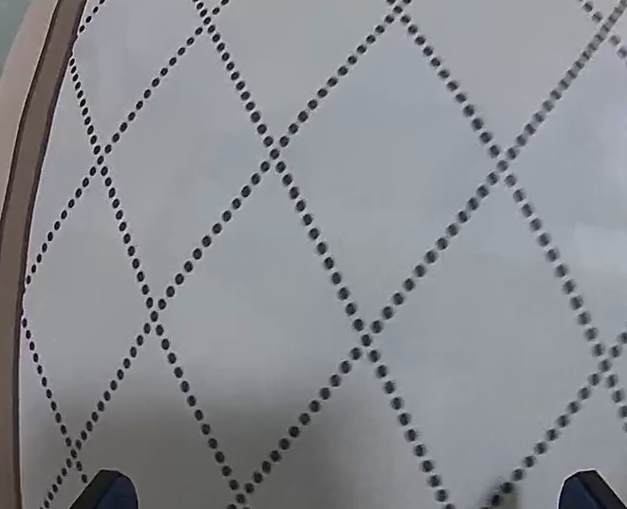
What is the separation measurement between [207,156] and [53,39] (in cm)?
11.1

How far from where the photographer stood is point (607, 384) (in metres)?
0.12

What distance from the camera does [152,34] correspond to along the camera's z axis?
182 millimetres

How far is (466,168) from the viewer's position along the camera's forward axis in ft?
0.47

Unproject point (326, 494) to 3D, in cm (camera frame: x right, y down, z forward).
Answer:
(0.3, 7.0, 14.0)

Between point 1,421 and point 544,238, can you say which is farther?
point 1,421

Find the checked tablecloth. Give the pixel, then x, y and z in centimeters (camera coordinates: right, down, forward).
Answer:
(424, 258), at (3.1, 0.1, 14.3)

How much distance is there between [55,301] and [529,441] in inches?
6.58

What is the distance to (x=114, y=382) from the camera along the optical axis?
0.17 metres

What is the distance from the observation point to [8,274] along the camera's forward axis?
7.25 inches

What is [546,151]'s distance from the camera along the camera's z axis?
138 mm

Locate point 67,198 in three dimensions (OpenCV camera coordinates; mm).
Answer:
(-93, -23, 180)

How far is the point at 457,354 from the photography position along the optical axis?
0.14m

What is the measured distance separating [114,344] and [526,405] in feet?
0.43

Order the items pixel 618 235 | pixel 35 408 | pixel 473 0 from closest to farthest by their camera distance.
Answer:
pixel 618 235 < pixel 473 0 < pixel 35 408

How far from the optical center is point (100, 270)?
6.74 inches

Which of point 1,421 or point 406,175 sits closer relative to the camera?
point 406,175

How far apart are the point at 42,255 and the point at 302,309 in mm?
107
